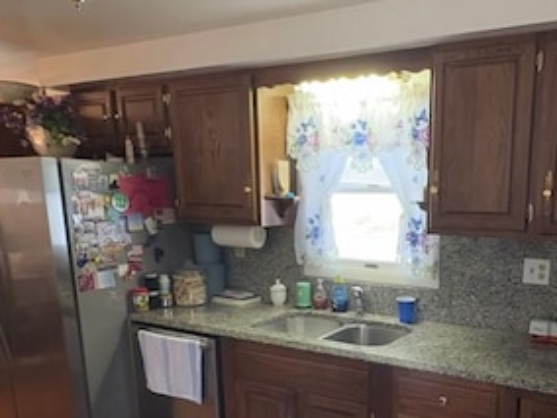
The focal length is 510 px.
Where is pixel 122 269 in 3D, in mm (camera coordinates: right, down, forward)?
(-769, 347, 2918)

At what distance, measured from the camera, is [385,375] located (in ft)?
6.44

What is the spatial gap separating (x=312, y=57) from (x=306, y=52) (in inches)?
1.6

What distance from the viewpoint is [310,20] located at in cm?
239

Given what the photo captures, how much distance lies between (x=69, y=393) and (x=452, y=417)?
1.96m

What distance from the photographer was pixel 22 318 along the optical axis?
2.98 meters

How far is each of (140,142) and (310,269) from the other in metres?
1.15

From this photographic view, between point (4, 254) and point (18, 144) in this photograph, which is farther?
point (18, 144)

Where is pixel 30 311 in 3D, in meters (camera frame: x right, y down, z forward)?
(-1.21, 0.56, 2.93)

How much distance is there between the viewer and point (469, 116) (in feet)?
6.48

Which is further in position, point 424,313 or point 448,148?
point 424,313

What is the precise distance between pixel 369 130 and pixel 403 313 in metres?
0.91

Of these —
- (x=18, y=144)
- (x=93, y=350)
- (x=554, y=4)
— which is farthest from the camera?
(x=18, y=144)

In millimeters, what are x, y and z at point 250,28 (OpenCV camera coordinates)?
(-84, -794, 2610)

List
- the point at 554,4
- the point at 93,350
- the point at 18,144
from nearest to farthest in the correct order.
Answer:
1. the point at 554,4
2. the point at 93,350
3. the point at 18,144

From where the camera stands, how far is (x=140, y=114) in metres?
3.21

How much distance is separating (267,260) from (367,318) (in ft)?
2.45

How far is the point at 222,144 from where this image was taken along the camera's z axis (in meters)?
2.81

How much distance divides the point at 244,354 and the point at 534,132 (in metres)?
1.59

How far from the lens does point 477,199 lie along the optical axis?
1.95 meters

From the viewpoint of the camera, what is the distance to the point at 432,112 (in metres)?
2.08

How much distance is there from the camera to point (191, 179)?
296 cm

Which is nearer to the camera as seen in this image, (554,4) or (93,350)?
(554,4)
